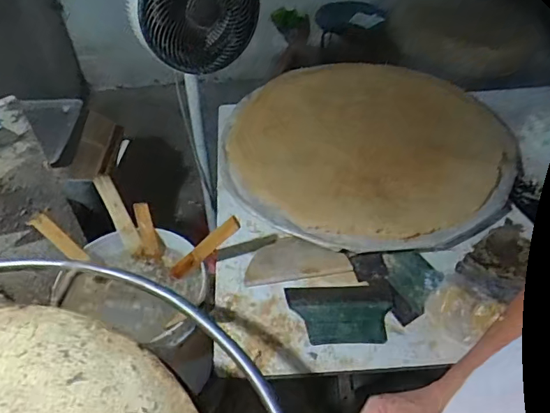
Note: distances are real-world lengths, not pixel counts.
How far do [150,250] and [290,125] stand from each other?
45.6 cm

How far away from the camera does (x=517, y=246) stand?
96.8 centimetres

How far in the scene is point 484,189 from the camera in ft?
3.427

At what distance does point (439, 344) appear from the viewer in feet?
2.678

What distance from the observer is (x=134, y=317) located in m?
0.923

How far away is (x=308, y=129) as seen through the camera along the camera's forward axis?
1.188 m

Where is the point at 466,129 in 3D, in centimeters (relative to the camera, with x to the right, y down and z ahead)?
(45.4, -18.3, 115.0)

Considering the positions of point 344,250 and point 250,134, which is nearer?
point 344,250

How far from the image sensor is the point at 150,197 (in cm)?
239.6

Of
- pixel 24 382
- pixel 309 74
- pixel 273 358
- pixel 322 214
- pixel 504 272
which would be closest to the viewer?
pixel 24 382

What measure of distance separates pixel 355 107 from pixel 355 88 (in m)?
0.070

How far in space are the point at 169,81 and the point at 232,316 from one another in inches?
68.55

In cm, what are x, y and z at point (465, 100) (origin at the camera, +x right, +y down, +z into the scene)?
(48.5, -27.0, 123.1)

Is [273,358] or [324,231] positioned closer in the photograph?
[273,358]

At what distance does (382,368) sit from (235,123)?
0.672 m

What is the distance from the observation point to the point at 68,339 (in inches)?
24.89

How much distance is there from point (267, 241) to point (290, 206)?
0.298 ft

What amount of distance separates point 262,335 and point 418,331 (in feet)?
0.885

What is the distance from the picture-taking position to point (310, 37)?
216.4 centimetres

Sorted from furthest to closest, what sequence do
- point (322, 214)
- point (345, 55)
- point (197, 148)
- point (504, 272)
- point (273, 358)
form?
point (345, 55) → point (197, 148) → point (322, 214) → point (504, 272) → point (273, 358)

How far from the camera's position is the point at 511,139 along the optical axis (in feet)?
3.827

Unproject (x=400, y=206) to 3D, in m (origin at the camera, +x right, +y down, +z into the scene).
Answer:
(0.260, -0.001, 1.006)

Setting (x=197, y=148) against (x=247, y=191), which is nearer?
(x=247, y=191)
